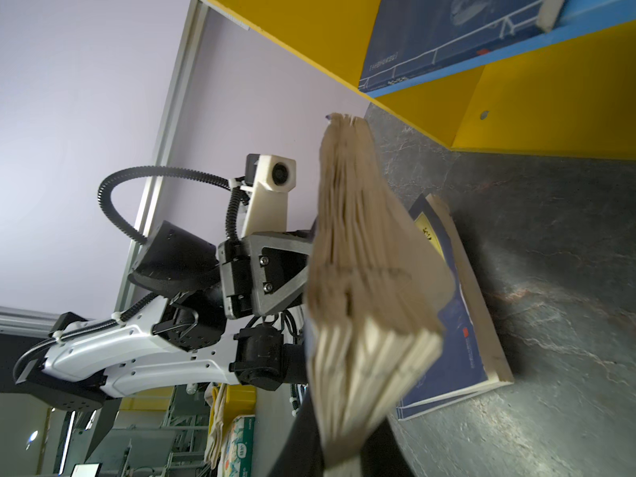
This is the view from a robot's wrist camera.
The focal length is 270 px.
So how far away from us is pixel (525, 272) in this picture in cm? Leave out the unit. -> 21.9
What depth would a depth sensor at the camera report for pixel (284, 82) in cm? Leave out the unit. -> 60.0
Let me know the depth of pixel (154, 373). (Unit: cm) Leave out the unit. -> 44.4
